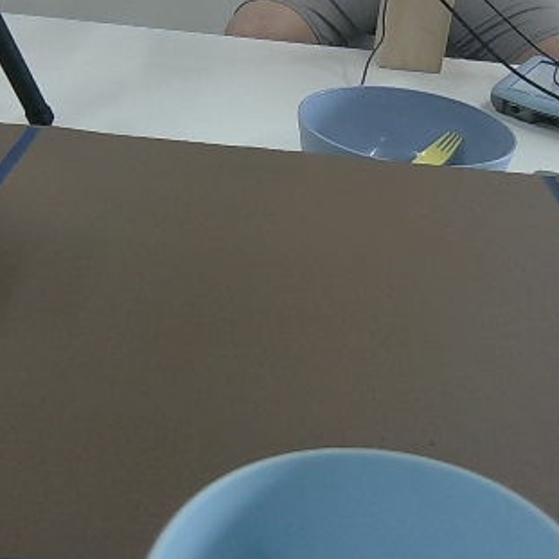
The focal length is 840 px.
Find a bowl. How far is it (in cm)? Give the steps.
Location: (376, 123)
Opposite edges: (298, 116), (513, 134)
Apparent size = sqrt((513 - 298)**2 + (134 - 116)**2) = 216 px
Physical size ~ 19.6 cm
Distance from the camera = focal length * physical size / apparent size = 840 * 19.6 / 216 = 76.2 cm
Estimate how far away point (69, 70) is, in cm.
106.4
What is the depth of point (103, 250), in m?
0.487
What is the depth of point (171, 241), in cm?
50.3
